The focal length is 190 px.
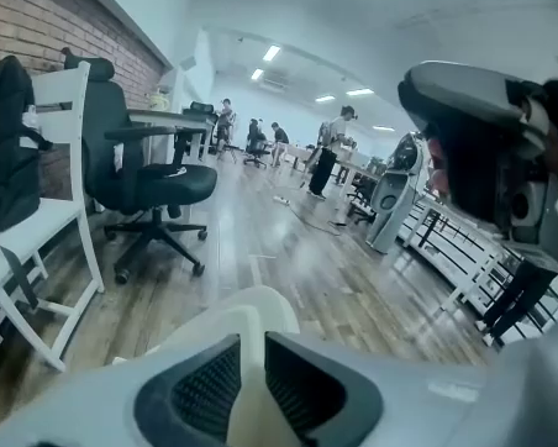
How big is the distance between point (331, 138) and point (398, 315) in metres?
2.799

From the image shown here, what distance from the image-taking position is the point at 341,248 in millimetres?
1759

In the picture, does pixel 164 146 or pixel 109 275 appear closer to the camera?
pixel 109 275

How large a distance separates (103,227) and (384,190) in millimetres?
2338

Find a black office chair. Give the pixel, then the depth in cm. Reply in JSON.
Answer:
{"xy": [148, 178], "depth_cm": 59.4}

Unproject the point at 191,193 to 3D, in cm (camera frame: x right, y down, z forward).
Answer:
(-31.4, -11.7, 63.2)

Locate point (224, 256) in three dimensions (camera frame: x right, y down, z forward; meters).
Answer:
(-0.335, 0.200, 1.093)

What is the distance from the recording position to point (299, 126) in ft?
16.706

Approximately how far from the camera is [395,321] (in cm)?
104.8

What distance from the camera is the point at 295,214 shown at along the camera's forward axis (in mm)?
2218

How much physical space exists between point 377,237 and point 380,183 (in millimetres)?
619

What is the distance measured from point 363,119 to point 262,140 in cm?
312.7

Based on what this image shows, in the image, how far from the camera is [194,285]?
80.1 centimetres

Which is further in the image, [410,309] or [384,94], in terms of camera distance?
[384,94]

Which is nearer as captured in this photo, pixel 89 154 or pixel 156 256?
pixel 89 154

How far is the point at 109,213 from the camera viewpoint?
3.476 feet

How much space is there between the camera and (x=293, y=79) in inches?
177.04

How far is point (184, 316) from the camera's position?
63.6 cm

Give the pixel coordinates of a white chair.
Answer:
(31,256)
